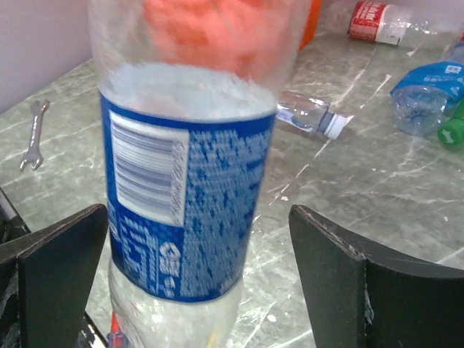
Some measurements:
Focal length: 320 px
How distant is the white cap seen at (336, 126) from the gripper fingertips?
It measures 32 cm.

